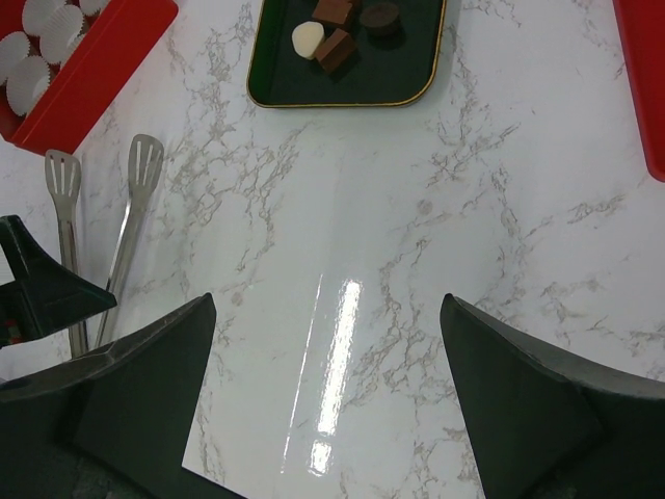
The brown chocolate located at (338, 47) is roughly 2.5 centimeters across.
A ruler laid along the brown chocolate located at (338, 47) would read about 3.6 centimeters.
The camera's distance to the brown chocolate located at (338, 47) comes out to 36.5 centimeters.
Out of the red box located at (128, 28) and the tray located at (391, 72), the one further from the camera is the red box.
